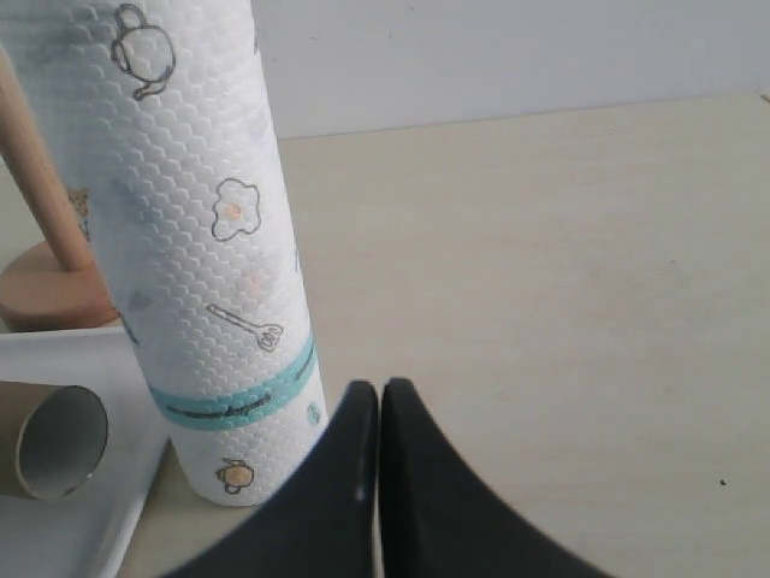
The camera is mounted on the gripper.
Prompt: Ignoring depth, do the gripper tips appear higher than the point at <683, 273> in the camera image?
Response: no

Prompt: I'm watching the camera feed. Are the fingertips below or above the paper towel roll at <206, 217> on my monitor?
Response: below

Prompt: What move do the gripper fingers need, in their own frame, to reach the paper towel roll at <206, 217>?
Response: 61 mm left / 14 mm up / 103 mm forward

